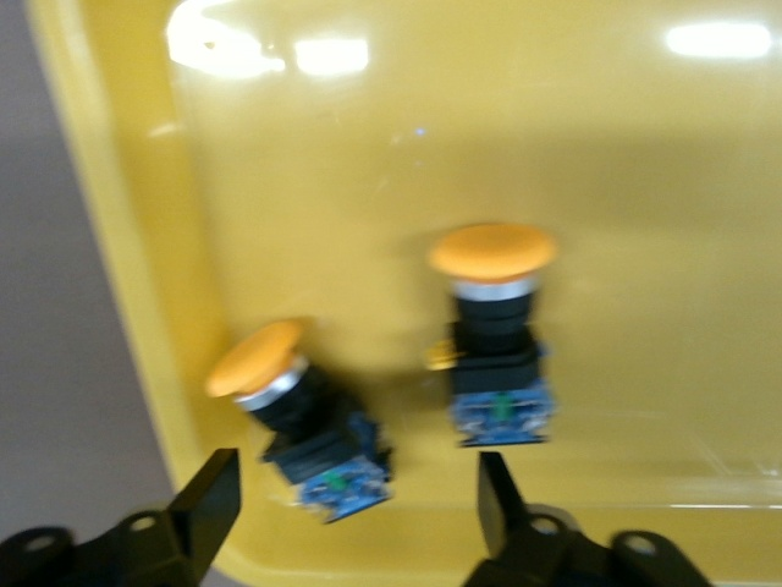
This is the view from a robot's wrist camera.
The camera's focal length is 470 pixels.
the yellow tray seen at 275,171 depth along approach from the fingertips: 2.1 cm
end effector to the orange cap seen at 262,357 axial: 1.7 cm
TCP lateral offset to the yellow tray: left 3.2 cm
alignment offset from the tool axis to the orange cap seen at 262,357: left 3.8 cm, up 3.5 cm
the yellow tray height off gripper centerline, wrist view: up 10.3 cm
